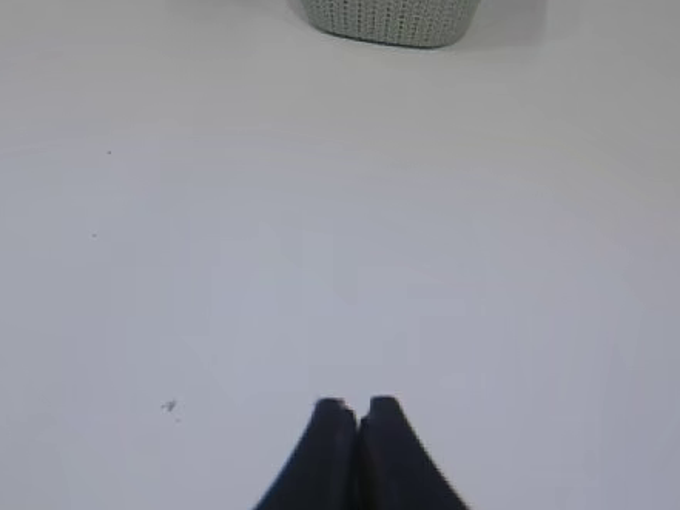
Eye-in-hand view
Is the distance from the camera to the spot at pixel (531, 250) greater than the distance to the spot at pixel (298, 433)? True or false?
true
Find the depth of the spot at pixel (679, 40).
58.5 centimetres
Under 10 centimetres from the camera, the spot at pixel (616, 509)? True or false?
false
